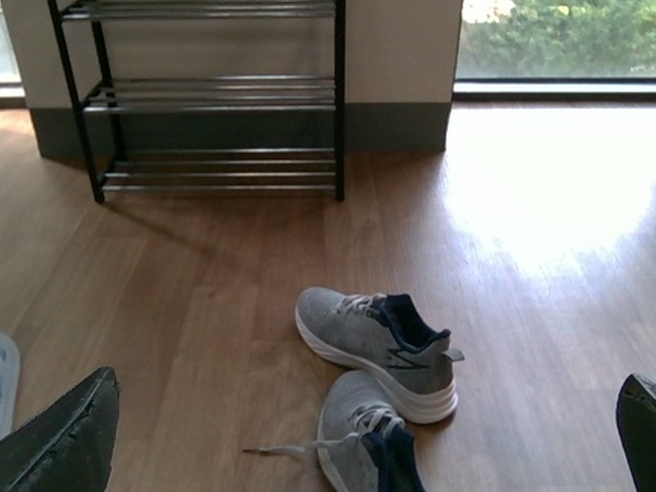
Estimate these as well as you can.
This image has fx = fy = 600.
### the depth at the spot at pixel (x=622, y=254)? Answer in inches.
around 41.6 inches

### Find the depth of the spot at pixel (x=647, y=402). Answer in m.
around 0.091 meters

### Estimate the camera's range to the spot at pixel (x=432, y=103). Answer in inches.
around 54.3 inches

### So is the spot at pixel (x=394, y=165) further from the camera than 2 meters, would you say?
nope

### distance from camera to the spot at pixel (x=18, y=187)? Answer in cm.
around 128.1 centimeters

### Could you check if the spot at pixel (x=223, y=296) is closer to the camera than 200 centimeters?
yep

